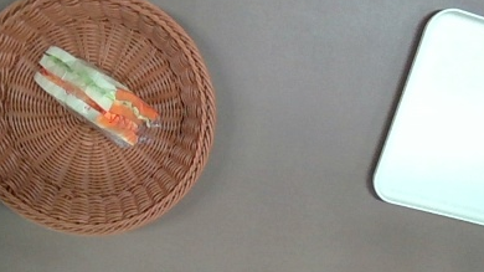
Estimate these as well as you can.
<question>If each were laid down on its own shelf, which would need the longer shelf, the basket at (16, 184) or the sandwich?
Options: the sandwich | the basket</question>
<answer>the basket</answer>
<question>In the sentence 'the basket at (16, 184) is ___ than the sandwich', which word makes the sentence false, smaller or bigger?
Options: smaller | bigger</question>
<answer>smaller</answer>
